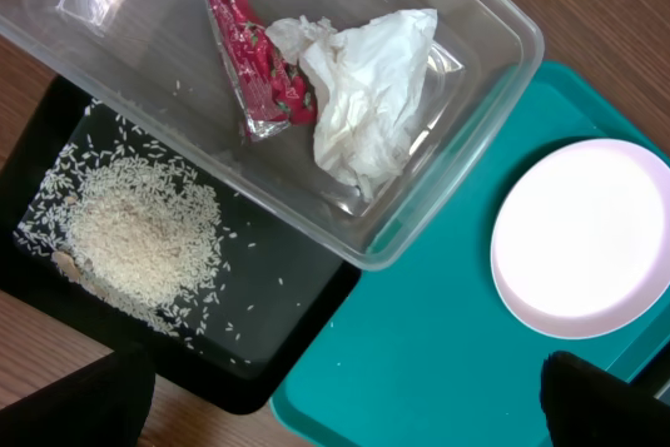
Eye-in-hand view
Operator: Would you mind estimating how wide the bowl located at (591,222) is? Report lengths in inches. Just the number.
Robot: 7.5
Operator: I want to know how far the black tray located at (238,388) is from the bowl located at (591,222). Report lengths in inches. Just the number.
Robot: 14.6
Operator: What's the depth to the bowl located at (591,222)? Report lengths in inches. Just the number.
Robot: 15.0
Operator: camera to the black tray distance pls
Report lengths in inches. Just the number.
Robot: 15.2
